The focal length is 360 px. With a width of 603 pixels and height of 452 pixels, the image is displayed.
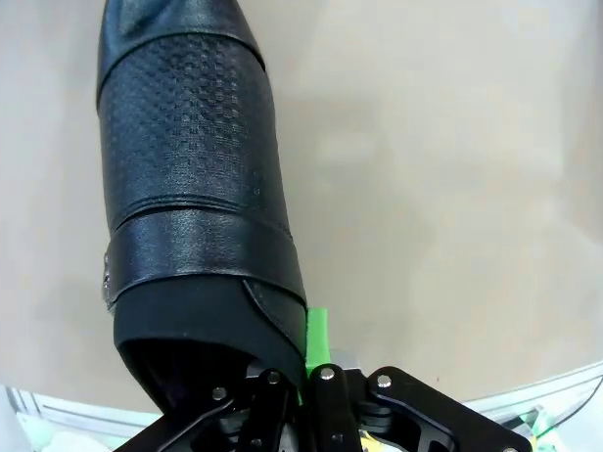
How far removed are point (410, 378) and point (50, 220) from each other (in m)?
0.214

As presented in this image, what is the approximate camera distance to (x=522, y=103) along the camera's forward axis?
0.186m

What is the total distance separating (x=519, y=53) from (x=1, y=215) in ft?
1.165

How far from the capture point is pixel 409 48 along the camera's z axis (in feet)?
0.573

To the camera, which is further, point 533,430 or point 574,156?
point 533,430

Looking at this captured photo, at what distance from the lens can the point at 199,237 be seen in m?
0.105

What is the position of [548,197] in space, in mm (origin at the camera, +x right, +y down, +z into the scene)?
(170, -21, 203)

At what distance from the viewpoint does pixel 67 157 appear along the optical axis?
0.574ft

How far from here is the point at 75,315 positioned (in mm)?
199

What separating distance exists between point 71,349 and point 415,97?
27.8cm

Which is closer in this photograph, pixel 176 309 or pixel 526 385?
pixel 176 309

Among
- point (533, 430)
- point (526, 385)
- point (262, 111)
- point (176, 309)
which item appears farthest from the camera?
point (533, 430)

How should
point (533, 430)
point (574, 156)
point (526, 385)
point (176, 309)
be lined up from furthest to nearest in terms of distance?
point (533, 430)
point (526, 385)
point (574, 156)
point (176, 309)

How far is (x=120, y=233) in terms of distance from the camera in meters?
0.109

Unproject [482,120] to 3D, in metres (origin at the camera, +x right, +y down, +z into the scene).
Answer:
(0.107, -0.063, 0.187)

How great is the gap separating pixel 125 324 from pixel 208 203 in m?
0.046

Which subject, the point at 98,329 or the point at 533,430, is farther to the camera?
the point at 533,430

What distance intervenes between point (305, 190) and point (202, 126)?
86mm

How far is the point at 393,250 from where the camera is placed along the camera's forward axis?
0.668ft

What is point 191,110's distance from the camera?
11.4 centimetres

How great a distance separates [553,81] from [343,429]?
0.241 meters

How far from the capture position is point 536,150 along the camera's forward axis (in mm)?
194

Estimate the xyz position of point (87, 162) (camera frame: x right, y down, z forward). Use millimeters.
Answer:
(-123, -37, 177)
